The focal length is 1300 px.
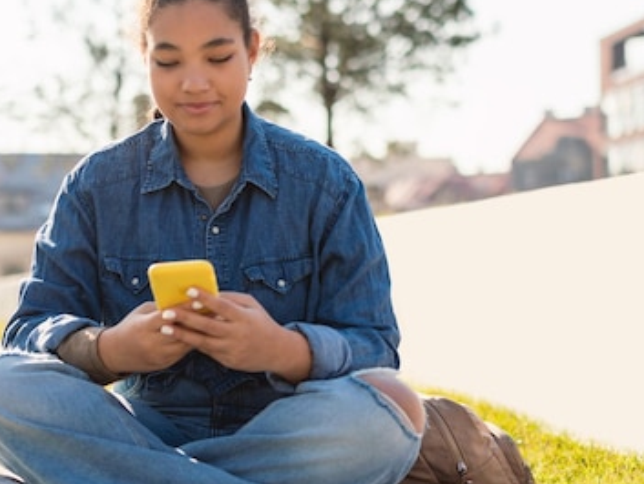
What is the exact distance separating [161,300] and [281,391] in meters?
0.43

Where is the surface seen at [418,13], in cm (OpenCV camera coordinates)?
(132, -311, 1792)

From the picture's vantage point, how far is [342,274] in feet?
9.74

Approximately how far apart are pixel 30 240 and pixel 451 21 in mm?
24244

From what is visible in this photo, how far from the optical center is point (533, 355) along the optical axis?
465 cm

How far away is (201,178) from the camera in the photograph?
310cm

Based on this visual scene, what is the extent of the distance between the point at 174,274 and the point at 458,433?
94cm

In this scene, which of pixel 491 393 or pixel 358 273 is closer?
pixel 358 273

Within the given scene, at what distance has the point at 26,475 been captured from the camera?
2757 mm

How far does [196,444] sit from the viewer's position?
2.81 m

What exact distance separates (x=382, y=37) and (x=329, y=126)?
149 centimetres

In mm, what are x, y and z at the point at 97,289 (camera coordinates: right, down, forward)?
(-540, 114, 3105)

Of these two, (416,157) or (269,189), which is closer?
(269,189)

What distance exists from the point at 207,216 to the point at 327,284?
33 cm

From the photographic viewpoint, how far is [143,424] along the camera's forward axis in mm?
2905

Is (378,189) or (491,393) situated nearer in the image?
(491,393)

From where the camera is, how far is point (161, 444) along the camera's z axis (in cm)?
274

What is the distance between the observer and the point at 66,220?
305 centimetres

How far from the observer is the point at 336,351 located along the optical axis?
9.07 feet

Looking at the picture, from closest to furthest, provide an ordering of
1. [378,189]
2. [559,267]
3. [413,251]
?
[559,267]
[413,251]
[378,189]

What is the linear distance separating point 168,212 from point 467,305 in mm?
2439

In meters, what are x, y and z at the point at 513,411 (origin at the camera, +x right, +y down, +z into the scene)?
(0.69, 0.61, 4.70)

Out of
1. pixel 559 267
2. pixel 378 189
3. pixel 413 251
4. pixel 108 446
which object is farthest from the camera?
pixel 378 189
